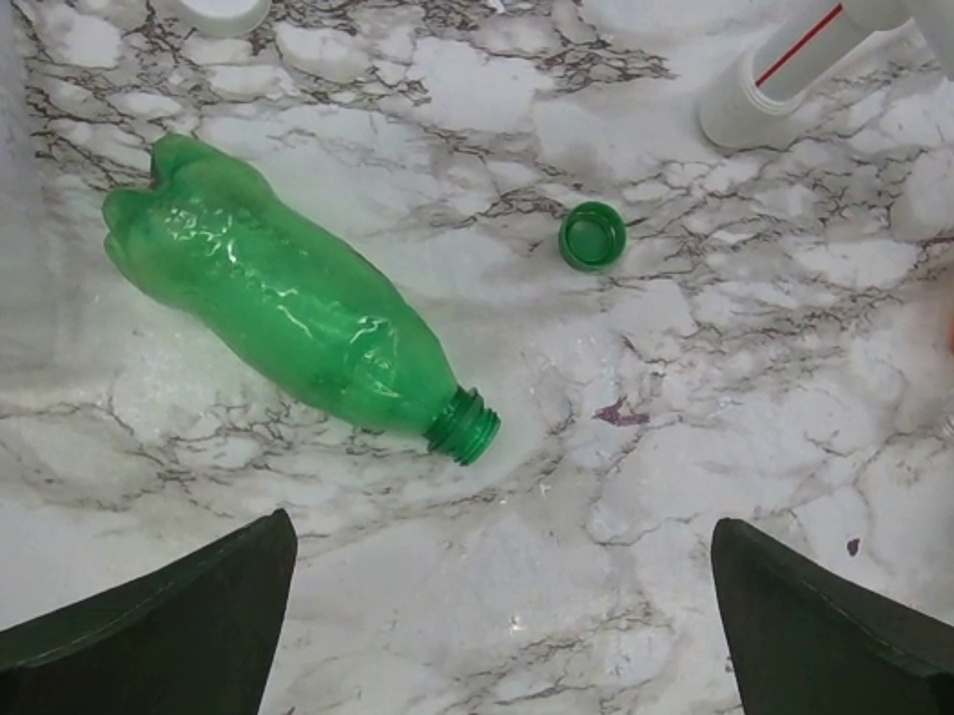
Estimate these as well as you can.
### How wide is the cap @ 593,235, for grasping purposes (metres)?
0.033 m or so.

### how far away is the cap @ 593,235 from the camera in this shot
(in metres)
Close to 0.332 m.

